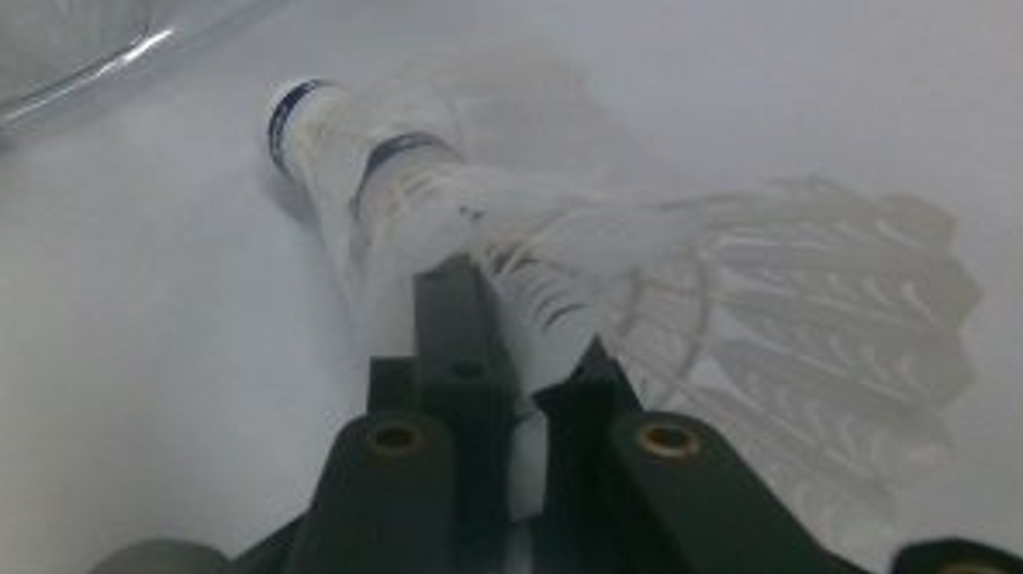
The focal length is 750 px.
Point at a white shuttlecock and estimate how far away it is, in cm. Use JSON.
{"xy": [775, 299], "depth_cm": 13.7}
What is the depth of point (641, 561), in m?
0.06
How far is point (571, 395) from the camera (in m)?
0.08
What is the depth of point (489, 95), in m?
0.20
